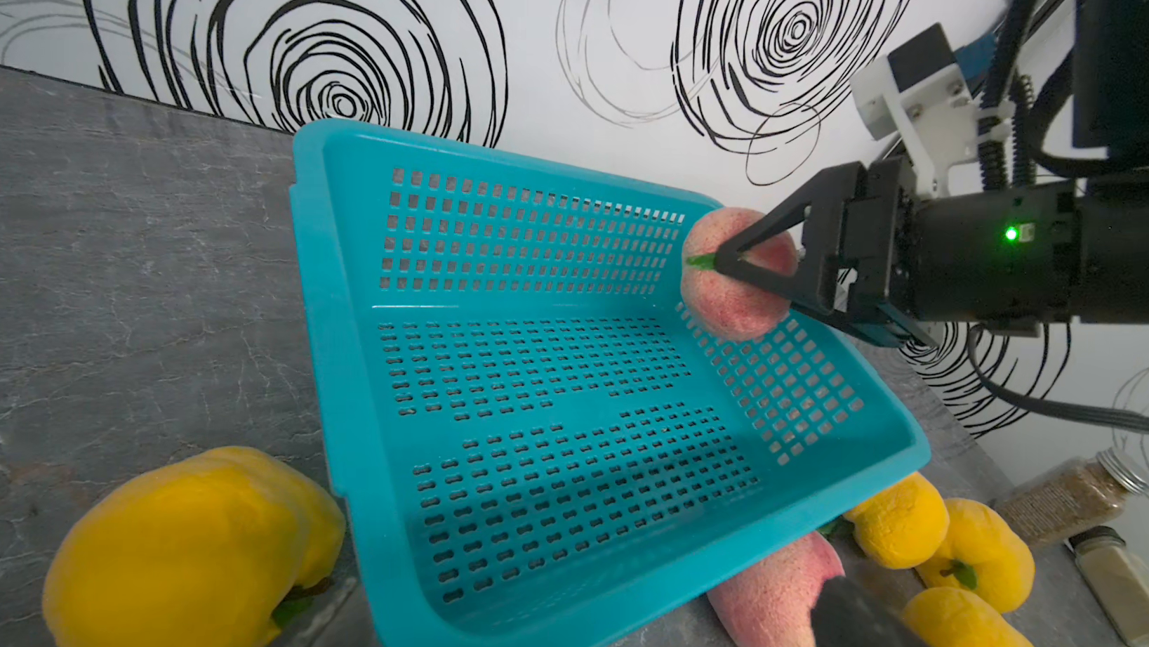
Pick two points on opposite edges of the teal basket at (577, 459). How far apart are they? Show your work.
Physical size ≈ 25.9 cm
Opposite edges: (435, 138), (686, 600)
Size in pixels = √((686 − 435)² + (600 − 138)²) = 526 px
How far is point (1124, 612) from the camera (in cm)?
46.3
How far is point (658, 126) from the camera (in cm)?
58.0
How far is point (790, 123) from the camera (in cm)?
65.3
